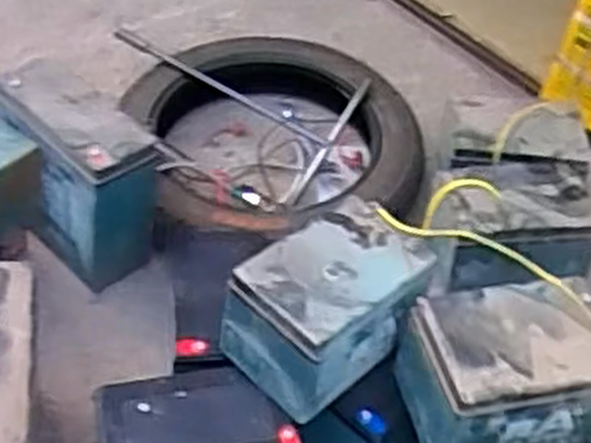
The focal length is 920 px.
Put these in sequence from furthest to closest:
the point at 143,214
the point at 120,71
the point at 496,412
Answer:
1. the point at 120,71
2. the point at 143,214
3. the point at 496,412

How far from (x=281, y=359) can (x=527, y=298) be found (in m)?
0.204

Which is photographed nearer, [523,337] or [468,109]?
[523,337]

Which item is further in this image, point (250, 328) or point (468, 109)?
point (468, 109)

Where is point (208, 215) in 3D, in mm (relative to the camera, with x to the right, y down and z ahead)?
(-89, -7, 940)

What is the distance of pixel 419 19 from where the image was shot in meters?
1.280

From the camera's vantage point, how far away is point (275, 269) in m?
0.729

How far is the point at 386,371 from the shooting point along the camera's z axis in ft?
2.658

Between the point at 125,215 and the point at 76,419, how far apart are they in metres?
0.190

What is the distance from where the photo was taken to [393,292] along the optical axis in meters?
0.734

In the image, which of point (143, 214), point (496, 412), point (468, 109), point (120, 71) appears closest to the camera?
point (496, 412)

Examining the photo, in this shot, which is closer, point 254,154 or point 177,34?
point 254,154

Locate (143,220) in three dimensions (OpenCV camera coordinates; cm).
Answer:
(-15.0, -0.1, 90.5)

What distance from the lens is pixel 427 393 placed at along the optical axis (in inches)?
29.02

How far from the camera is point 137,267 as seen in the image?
0.950m

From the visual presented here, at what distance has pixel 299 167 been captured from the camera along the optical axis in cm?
107.2

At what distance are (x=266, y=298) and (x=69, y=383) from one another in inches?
9.94

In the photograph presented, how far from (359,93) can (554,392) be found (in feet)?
1.612

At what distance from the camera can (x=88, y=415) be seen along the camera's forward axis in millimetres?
837

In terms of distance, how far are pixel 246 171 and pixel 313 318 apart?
1.328 ft

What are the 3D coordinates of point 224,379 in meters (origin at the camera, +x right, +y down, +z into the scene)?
(-0.059, 0.130, 0.777)

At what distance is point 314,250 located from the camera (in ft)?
2.470

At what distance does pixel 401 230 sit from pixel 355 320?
10.6 cm
